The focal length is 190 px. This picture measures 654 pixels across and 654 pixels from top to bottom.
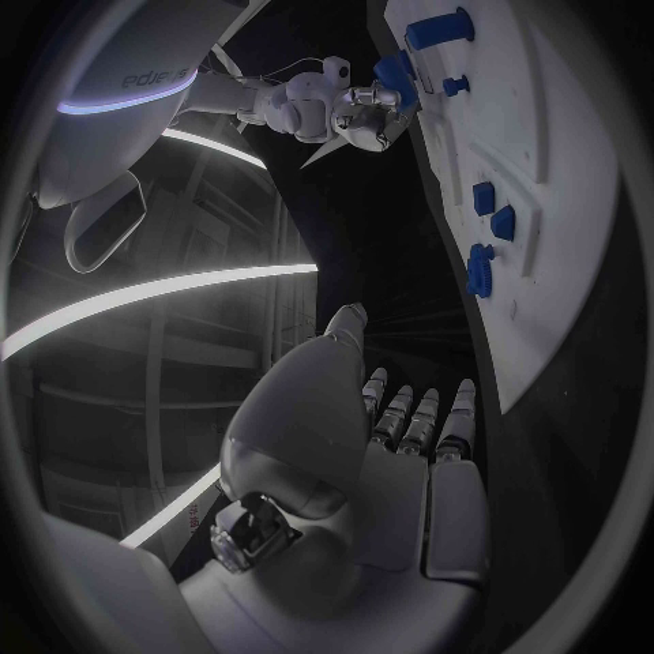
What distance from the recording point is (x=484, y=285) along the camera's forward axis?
0.154 meters

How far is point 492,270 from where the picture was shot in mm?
141

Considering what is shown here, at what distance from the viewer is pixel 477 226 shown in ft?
0.509

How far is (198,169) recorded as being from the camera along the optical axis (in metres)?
1.854

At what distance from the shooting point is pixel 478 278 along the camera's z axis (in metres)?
0.162

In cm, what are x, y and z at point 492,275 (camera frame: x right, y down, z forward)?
(16.5, -4.2, 14.3)

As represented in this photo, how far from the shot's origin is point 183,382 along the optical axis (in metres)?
1.819

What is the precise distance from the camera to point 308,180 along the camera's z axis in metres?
1.260

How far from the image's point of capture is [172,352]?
1.507 m

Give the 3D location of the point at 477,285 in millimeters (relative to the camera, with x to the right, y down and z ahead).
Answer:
(166, -38, 168)

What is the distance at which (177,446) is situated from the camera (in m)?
1.756
